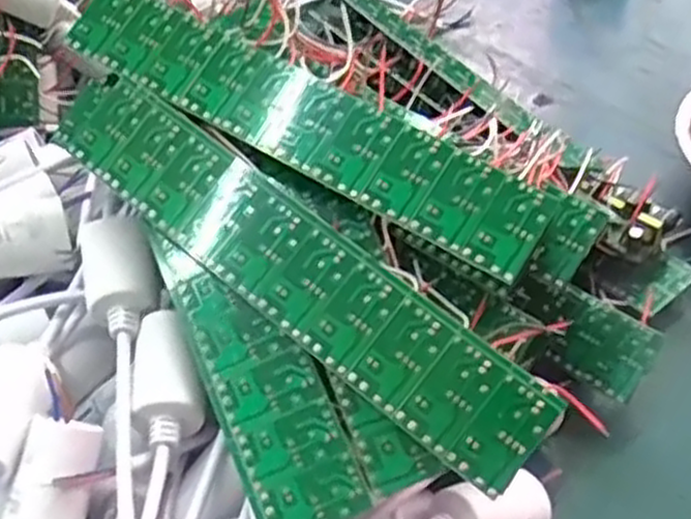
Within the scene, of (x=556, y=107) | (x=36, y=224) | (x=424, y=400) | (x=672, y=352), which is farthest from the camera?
(x=556, y=107)

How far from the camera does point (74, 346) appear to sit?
0.323 metres

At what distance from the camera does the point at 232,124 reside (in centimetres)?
30.1

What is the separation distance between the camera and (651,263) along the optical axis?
0.400 metres

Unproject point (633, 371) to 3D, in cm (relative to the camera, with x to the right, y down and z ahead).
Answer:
(12.4, 4.8, 34.3)

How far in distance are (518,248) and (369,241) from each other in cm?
5.4

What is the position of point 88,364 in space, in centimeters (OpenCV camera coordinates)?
(-10.7, 4.4, 32.4)

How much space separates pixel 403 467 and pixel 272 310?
70 millimetres

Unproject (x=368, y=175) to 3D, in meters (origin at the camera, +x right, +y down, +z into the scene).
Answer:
(0.008, -0.030, 0.287)

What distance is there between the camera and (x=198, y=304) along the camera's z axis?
292 mm

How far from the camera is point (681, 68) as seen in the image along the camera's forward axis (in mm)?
523

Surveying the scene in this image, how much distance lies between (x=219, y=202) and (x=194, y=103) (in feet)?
0.145

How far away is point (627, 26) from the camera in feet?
1.844

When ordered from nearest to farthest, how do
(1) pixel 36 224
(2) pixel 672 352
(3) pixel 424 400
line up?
(3) pixel 424 400 → (1) pixel 36 224 → (2) pixel 672 352

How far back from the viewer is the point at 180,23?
1.042 feet

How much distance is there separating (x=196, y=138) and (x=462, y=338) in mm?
124

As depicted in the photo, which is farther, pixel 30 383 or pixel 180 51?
pixel 180 51

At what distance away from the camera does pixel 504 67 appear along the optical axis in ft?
1.773

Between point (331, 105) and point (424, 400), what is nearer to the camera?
point (424, 400)

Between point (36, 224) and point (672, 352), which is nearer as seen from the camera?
point (36, 224)

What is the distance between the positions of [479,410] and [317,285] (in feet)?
0.228

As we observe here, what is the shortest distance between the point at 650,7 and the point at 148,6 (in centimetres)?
39.7

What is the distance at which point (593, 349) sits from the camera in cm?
35.2
